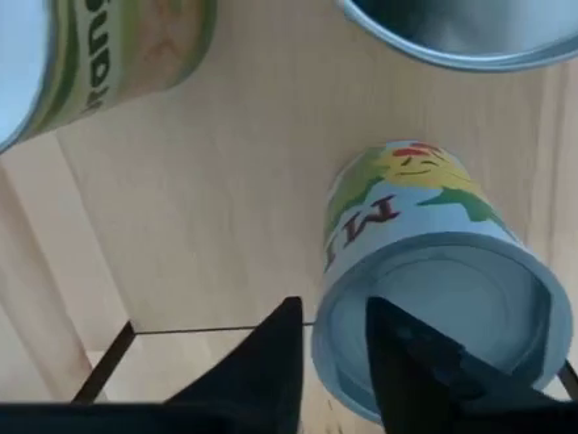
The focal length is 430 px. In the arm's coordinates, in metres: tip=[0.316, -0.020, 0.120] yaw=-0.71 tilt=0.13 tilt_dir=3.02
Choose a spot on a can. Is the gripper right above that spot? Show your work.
Can: pixel (423, 249)
Where the gripper would land: (340, 311)
Offset right in the picture ≈ 0.021 m
Offset up in the picture ≈ 0.014 m
Picture right, in the arm's axes = (cos(yaw), sin(yaw)) = (cos(-0.71), sin(-0.71)) = (0.758, -0.652)
Picture up, in the arm's axes = (-sin(yaw), cos(yaw)) = (0.652, 0.758)
Move = offset right × picture right + offset up × picture up = 0.021 × (0.758, -0.652) + 0.014 × (0.652, 0.758) = (0.025, -0.003) m
Target = tip + move = (0.316, -0.020) + (0.025, -0.003) = (0.341, -0.023) m
Distance to move = √(0.025² + (-0.003)²) = 0.025 m
Lined up (within 0.02 m)? 0.025 ≥ 0.02, so no
